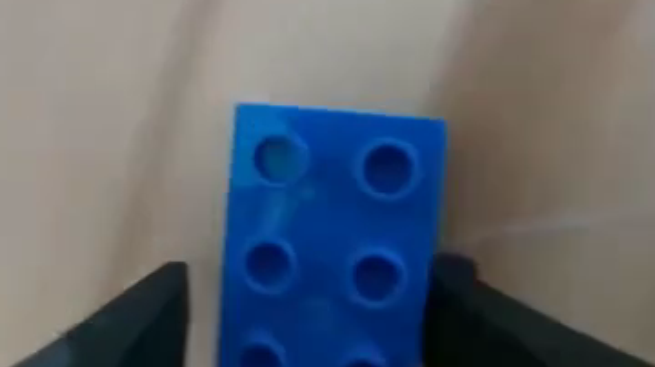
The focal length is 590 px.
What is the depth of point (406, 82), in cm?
10.4
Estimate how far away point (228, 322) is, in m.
0.089
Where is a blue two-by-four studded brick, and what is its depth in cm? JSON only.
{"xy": [335, 184], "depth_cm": 8.4}
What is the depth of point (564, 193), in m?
0.102
